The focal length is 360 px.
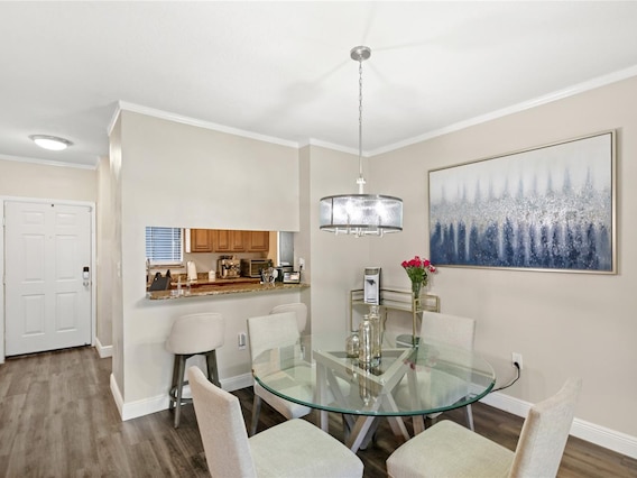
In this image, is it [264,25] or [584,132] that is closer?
[264,25]

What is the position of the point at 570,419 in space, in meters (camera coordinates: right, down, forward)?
(0.94, 0.67, 1.34)

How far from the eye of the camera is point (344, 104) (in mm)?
2972

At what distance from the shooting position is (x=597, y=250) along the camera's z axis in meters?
2.52

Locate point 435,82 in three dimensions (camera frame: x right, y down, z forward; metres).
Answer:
(0.84, -1.12, 2.57)

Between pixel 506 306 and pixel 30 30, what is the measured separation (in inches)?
147

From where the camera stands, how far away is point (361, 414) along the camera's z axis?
1.58 meters

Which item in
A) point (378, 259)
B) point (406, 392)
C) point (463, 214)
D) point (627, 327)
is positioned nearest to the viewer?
point (406, 392)

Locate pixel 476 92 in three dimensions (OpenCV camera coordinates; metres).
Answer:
(1.20, -1.11, 2.73)

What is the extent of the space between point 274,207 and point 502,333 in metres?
2.50

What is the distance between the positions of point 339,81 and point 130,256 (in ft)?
7.07

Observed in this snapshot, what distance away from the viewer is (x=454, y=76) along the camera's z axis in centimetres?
248

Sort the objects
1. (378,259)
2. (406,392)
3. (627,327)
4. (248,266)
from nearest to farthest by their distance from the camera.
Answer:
(406,392)
(627,327)
(378,259)
(248,266)

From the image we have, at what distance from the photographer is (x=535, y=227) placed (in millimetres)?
2850

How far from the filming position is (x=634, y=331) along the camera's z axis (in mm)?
2372

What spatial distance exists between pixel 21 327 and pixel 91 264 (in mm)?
1077

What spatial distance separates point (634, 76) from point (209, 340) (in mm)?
3545

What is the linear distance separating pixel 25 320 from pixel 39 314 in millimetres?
158

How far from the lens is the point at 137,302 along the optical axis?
3029 millimetres

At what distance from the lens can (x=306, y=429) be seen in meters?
1.85

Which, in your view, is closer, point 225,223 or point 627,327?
point 627,327

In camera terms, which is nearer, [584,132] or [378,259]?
[584,132]

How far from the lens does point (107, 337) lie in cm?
464
